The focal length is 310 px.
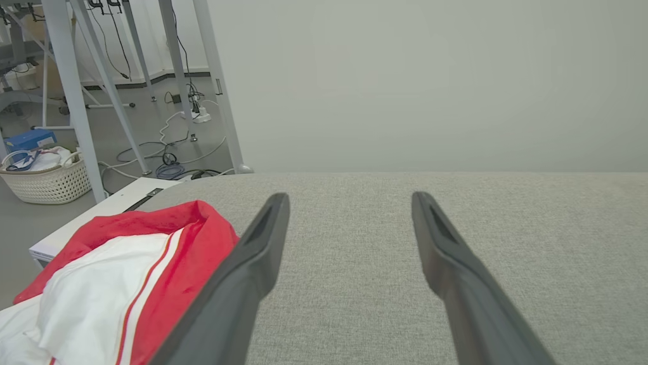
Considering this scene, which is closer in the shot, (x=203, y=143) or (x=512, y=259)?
(x=512, y=259)

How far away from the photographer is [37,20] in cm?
179.3

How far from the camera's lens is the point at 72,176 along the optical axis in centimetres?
115.8

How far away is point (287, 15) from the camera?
0.592m

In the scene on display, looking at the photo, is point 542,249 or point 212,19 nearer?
point 542,249

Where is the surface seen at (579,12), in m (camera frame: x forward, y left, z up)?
(0.505, -0.448, 0.299)

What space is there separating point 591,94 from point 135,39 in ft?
8.588

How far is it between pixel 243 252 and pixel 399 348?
0.650ft

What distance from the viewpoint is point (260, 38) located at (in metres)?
0.622

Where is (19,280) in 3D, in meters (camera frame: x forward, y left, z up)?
(0.845, 0.842, -0.270)

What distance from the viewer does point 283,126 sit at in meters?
0.716

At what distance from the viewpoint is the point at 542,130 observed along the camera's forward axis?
24.58 inches

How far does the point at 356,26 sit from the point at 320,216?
0.400 metres

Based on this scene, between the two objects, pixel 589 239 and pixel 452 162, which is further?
pixel 452 162

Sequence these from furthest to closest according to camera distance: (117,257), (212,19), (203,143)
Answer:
(203,143) > (212,19) > (117,257)

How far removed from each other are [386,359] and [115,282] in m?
0.224

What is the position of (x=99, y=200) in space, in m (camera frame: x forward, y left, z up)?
(1.049, 0.752, -0.060)

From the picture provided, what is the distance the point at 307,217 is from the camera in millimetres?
375

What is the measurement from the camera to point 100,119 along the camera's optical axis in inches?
81.85

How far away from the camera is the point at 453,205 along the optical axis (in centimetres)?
37.2

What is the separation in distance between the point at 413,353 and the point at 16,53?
8.860 feet

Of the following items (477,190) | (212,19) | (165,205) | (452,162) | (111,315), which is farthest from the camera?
(452,162)

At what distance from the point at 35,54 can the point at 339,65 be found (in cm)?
226.8
